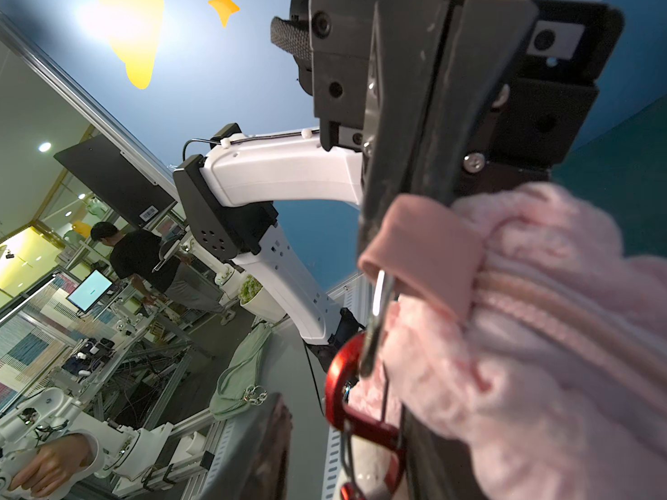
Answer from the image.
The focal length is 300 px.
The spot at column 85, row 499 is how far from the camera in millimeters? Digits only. 882
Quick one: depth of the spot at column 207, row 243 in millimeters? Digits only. 419
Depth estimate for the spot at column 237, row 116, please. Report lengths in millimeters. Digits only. 714
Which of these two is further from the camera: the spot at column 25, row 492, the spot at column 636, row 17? spot at column 25, row 492
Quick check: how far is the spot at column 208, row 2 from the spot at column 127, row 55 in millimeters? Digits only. 235
